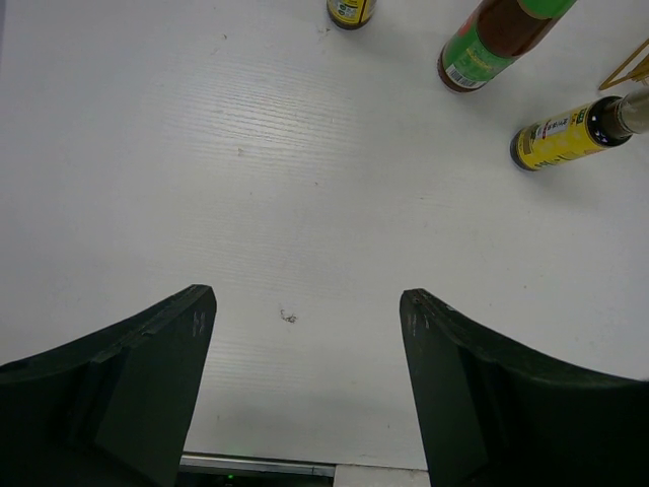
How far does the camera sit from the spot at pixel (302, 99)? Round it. 37 cm
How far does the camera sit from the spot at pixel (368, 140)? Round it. 37 cm
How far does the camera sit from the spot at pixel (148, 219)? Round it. 36 cm
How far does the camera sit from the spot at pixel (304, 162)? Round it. 37 cm
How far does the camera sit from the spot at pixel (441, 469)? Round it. 10 cm
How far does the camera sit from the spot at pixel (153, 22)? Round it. 36 cm
